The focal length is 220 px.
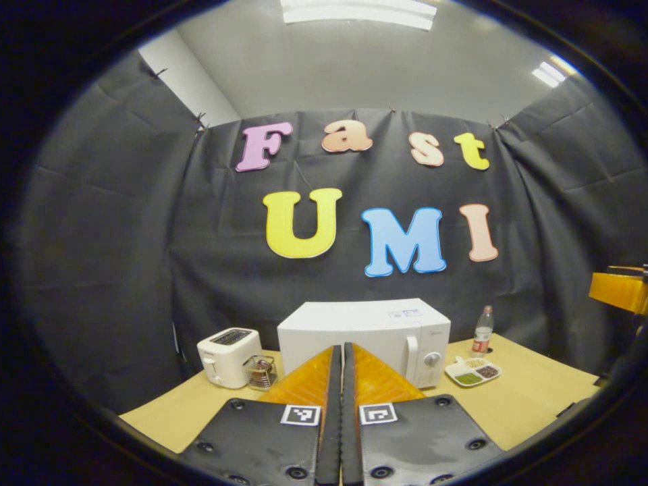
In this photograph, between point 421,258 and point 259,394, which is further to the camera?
point 421,258

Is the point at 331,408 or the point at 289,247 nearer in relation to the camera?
the point at 331,408

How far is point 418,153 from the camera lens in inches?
37.34

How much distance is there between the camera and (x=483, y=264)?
80.6 centimetres

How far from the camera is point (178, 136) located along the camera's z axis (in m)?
0.88

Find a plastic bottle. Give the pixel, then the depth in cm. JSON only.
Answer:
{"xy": [482, 331], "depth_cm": 53.3}

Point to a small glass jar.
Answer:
(260,372)

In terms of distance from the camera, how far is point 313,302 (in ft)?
2.58

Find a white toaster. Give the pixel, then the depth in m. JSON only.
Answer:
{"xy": [229, 356], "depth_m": 0.487}

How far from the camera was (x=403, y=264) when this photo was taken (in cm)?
86.1

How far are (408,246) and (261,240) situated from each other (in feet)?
2.06

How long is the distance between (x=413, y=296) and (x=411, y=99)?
221.0cm

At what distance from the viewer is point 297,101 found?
200.6 cm

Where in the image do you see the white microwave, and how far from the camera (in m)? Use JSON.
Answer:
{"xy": [370, 324], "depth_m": 0.481}

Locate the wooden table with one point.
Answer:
(532, 391)

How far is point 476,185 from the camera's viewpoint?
0.89 m

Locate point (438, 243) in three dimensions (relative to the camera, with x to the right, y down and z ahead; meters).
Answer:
(0.501, 0.000, 0.854)

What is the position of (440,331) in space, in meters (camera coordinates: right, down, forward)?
(0.278, 0.242, 0.426)

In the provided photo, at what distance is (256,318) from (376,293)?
519mm

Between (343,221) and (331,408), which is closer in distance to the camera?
(331,408)

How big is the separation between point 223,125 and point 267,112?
4.931 feet

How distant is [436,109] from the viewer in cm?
165.0
